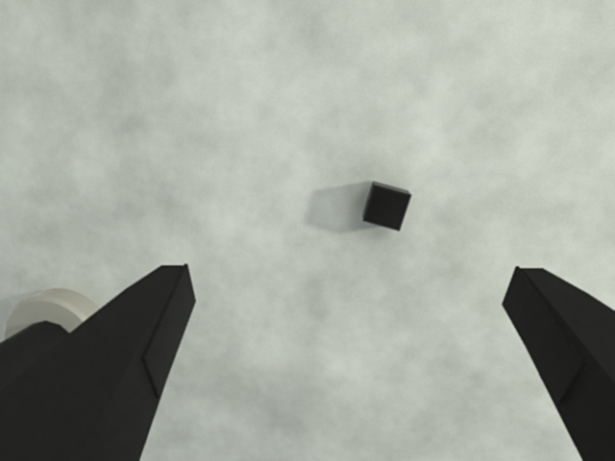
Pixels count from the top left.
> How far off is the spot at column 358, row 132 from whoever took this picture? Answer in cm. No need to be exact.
27 cm
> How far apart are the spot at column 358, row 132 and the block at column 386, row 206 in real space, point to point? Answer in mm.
57 mm
